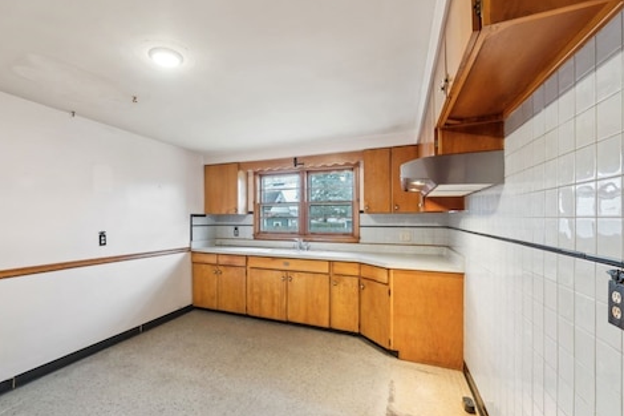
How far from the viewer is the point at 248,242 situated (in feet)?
14.0

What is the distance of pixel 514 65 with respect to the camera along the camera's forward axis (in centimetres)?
120

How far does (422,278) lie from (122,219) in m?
2.93

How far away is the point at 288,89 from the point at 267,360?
223 cm

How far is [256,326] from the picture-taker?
133 inches

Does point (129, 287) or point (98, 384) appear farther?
point (129, 287)

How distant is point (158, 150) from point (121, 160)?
0.56 meters

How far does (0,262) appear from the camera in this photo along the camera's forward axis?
1891mm

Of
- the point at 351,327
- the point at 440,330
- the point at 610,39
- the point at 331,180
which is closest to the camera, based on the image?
the point at 610,39

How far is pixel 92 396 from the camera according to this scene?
1888mm

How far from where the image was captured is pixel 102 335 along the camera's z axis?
262 centimetres

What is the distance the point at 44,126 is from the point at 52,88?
46 cm

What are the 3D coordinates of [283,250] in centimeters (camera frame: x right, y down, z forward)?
(-41, 57, 395)

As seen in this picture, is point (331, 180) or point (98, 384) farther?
point (331, 180)

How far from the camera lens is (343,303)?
10.7 feet

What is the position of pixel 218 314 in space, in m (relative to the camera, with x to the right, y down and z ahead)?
(-1.23, 1.38, 3.74)

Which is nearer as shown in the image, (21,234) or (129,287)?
(21,234)

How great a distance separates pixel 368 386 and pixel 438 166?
1.65m

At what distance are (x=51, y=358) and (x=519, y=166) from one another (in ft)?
11.3

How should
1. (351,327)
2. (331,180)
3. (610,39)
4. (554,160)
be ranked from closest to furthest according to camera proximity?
1. (610,39)
2. (554,160)
3. (351,327)
4. (331,180)

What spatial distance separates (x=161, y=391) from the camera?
2.01 metres

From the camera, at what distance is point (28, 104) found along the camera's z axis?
214 cm

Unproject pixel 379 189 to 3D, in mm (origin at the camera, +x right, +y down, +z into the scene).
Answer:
(690, -184, 3538)
